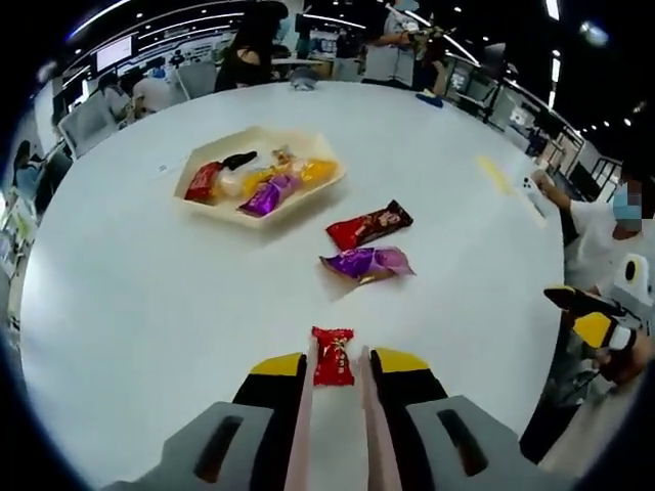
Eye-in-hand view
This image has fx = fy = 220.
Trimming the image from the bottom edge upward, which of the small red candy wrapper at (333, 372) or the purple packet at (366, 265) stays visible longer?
the purple packet

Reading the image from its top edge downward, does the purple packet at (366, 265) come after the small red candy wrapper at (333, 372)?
no

